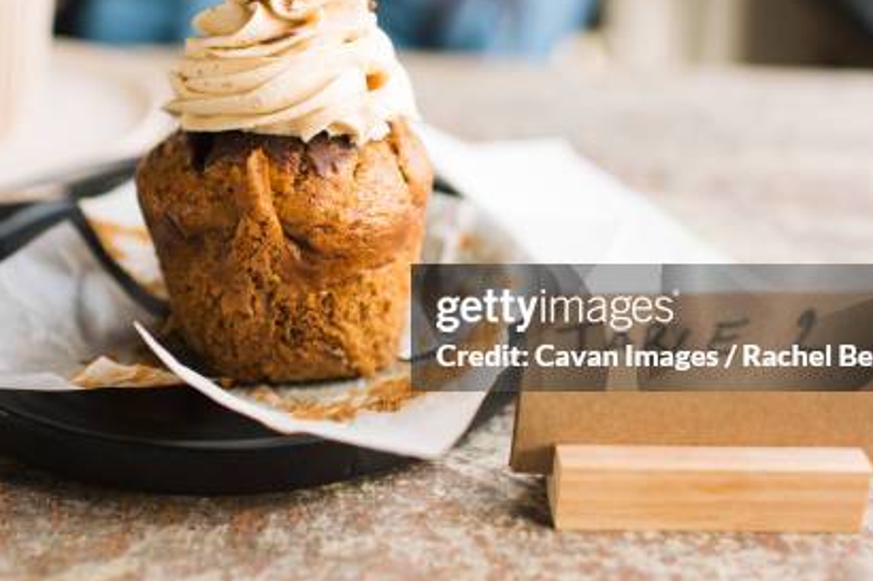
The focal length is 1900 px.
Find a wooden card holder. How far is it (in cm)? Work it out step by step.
Position in the image: (710, 488)
Opposite edges: (548, 484), (867, 492)
Size in pixels = sqrt((867 - 548)^2 + (492 - 484)^2) = 319 px
True size: about 7.2 cm
Distance = focal length * true size / size in pixels = 1900 * 7.2 / 319 = 42.9 cm
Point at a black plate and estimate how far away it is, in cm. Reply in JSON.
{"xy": [118, 418], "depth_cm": 44.6}
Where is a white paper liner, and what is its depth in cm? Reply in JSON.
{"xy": [109, 345], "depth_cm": 48.9}
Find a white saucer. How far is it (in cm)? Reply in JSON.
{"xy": [20, 158], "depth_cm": 60.5}
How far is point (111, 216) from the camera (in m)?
0.536
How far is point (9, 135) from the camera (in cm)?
62.4
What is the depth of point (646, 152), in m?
0.638
